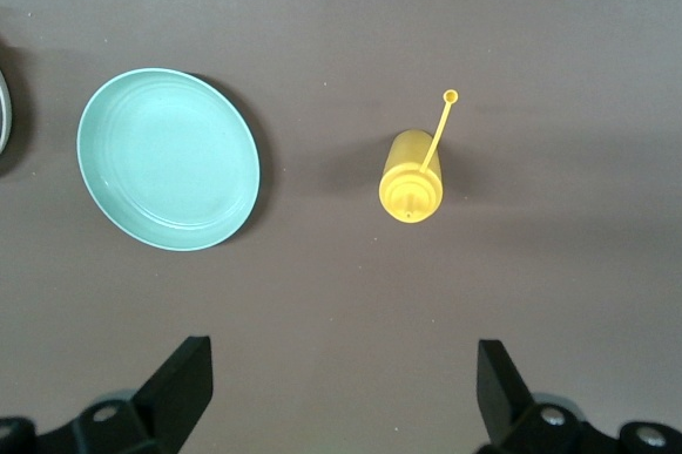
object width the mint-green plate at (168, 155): 20 cm
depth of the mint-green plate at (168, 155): 49 cm
